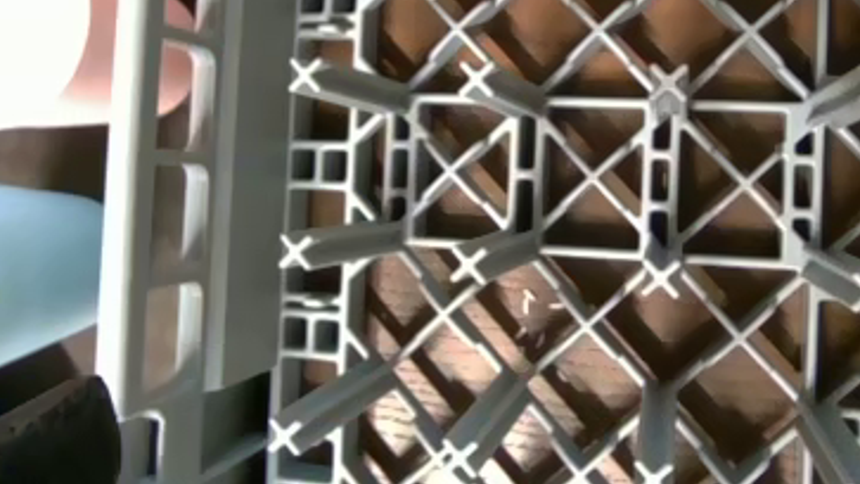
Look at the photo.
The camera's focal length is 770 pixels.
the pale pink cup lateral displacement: left by 17.6 centimeters
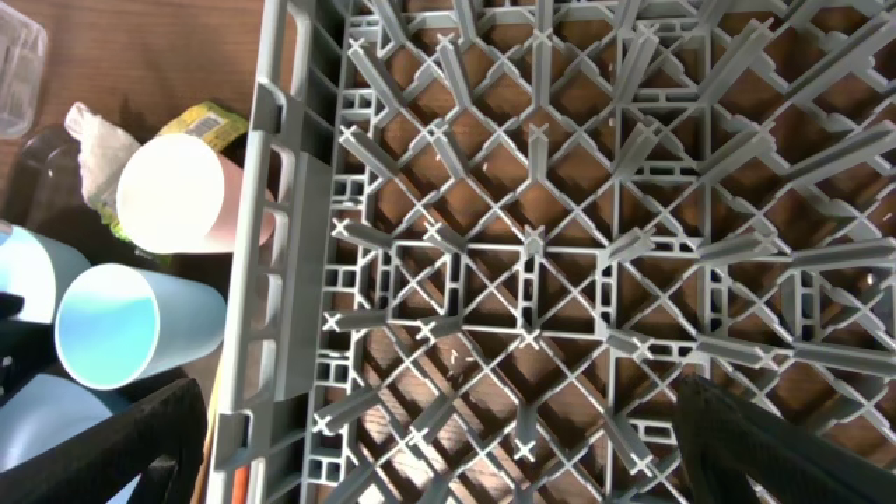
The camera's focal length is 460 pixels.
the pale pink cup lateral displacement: left by 16.5 centimeters
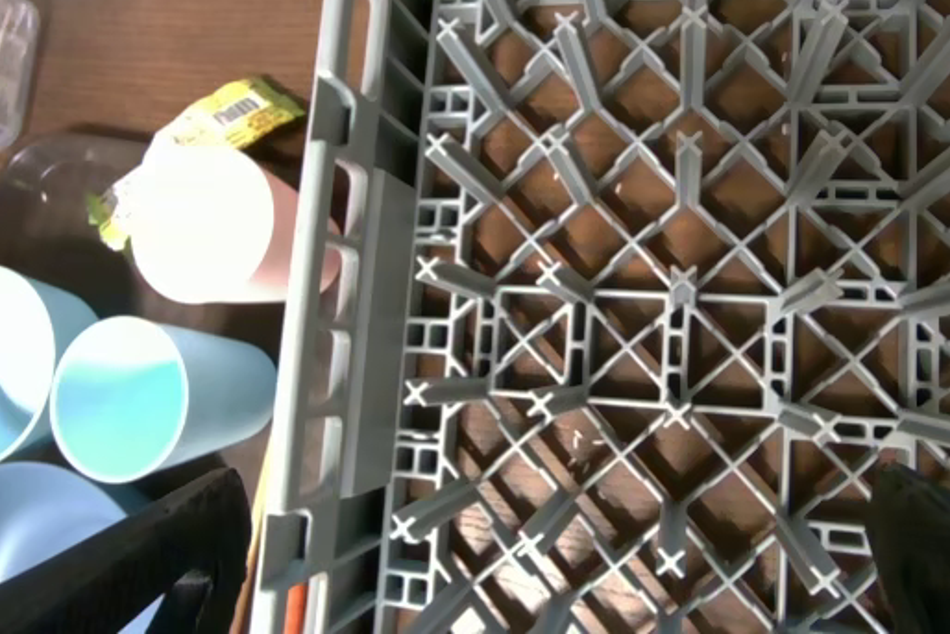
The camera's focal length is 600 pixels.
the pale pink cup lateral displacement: left by 16.8 centimeters
